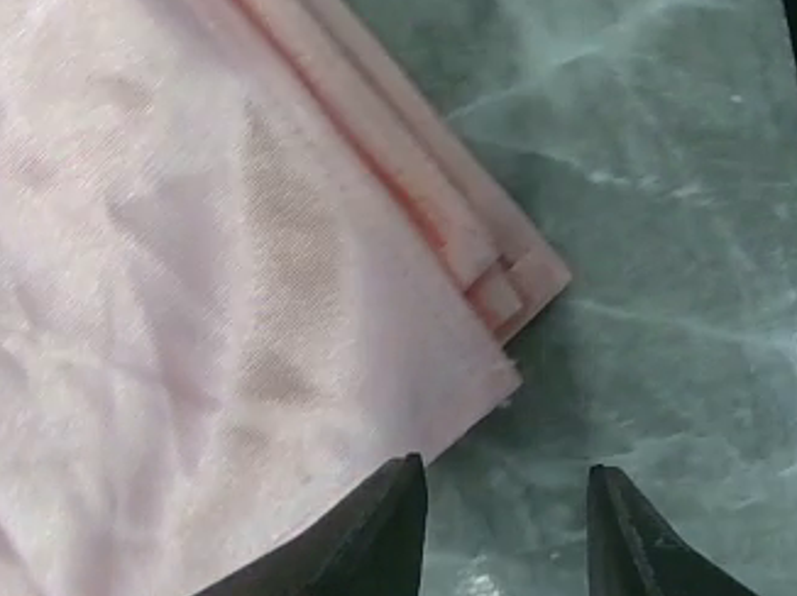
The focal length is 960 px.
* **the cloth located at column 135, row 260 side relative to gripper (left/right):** Left.
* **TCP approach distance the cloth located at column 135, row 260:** 0.055 meters.
